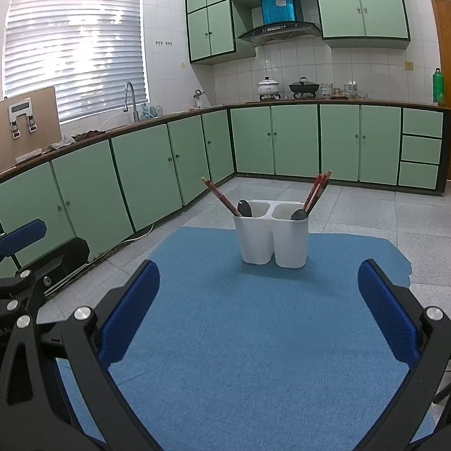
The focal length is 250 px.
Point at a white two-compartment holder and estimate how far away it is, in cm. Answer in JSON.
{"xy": [266, 234], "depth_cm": 48.2}
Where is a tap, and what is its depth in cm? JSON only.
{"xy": [128, 84], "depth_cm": 166.9}
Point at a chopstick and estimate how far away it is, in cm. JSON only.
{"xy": [226, 201], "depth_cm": 45.6}
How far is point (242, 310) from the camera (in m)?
0.399
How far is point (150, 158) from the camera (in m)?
1.605
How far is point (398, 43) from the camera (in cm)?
160.3
